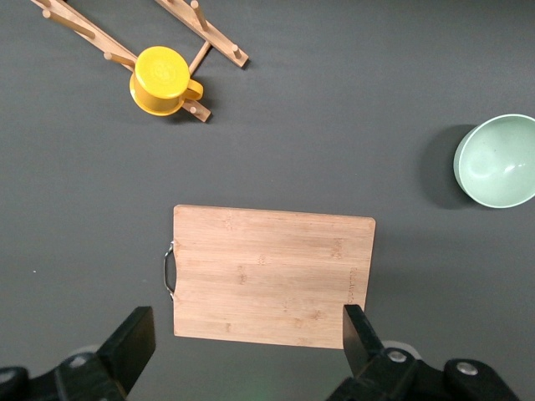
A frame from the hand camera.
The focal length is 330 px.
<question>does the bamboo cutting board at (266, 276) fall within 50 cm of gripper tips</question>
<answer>yep</answer>
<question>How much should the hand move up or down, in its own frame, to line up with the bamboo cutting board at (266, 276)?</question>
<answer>down by 9.5 cm</answer>
